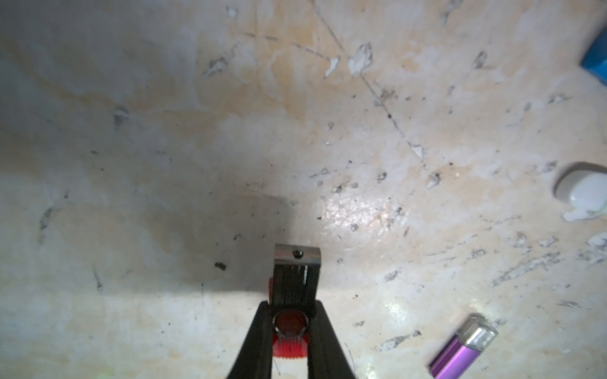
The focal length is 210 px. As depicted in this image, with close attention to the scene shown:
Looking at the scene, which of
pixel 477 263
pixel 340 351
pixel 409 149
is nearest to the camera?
pixel 340 351

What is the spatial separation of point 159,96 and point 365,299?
0.13 metres

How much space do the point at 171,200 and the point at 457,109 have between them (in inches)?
4.75

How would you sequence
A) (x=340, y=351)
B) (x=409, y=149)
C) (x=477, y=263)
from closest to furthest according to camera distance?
(x=340, y=351) < (x=409, y=149) < (x=477, y=263)

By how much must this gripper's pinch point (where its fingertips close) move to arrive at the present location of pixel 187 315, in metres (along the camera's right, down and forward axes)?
(-0.056, 0.010, 0.013)

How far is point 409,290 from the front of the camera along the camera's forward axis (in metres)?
0.12

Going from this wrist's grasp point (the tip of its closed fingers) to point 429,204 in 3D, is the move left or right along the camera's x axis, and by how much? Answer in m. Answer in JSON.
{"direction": "right", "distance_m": 0.061}

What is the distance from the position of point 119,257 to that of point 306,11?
119 millimetres

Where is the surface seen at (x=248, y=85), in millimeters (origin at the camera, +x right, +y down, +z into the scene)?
(-17, -35, 75)

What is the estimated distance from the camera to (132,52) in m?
0.07

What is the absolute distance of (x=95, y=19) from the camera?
0.07 metres

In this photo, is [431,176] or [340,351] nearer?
[340,351]

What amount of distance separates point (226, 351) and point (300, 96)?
131 millimetres

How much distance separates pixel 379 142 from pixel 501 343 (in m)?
0.16

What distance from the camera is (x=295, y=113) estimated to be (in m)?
0.08

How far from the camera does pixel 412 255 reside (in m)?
0.11

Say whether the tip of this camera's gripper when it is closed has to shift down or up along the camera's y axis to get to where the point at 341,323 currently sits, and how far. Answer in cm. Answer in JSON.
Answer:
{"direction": "down", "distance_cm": 2.1}

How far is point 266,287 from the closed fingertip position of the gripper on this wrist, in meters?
0.02

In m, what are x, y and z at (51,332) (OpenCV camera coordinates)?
(-0.122, 0.066, 0.105)

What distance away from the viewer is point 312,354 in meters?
0.07

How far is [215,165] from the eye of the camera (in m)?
0.08

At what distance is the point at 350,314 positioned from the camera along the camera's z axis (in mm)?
119

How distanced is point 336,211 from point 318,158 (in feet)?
0.08

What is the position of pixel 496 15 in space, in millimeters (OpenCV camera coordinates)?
(70, -58, 75)

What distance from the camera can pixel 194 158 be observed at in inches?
3.24

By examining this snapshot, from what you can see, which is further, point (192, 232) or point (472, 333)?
point (472, 333)
